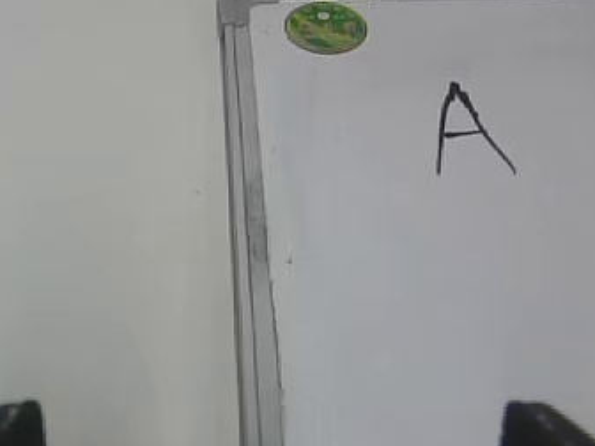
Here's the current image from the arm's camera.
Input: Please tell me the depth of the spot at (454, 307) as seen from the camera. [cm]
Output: 44.4 centimeters.
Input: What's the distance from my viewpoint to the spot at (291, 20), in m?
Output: I'd say 0.584 meters.
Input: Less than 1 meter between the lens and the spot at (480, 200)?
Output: Yes
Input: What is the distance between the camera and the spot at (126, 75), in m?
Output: The depth is 0.541 meters.
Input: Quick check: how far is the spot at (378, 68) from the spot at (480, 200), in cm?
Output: Just about 12.0 centimeters.
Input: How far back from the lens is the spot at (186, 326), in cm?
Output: Maybe 42.8 centimeters.
